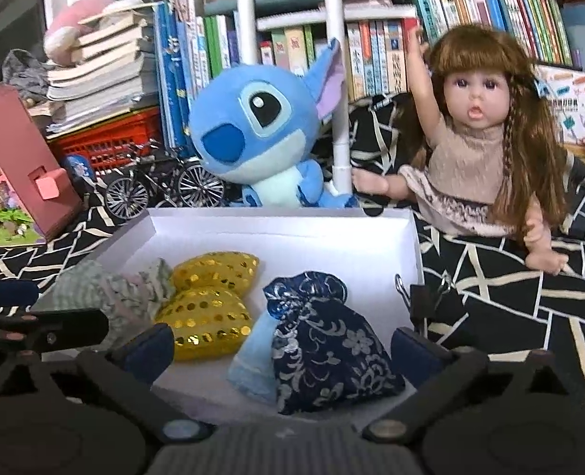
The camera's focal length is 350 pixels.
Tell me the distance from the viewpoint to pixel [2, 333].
9.8 cm
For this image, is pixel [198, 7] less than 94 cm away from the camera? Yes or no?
Yes
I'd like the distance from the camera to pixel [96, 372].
7.1 cm
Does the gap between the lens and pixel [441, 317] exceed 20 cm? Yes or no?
Yes
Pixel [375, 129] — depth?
41.2 cm
